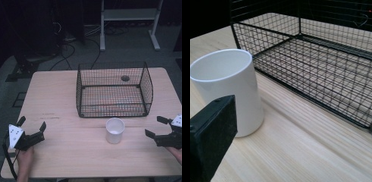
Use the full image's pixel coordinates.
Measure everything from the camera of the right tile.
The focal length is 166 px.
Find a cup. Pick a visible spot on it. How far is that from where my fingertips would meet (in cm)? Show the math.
Where the fingertips would meet: at (300, 100), depth ≈ 11.2 cm
Cup: at (226, 89), depth ≈ 17.1 cm
Forward = object depth − fingertip depth = 17.1 − 11.2 = 5.9 cm
Right of the fingertips ≈ -7.2 cm
Down from the fingertips ≈ -0.8 cm
Distance = √(forward² + right² + down²) = √(5.9² + (-7.2)² + (-0.8)²) = 9.3 cm
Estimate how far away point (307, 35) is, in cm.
47.6
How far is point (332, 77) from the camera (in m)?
0.315
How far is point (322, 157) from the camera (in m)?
0.198
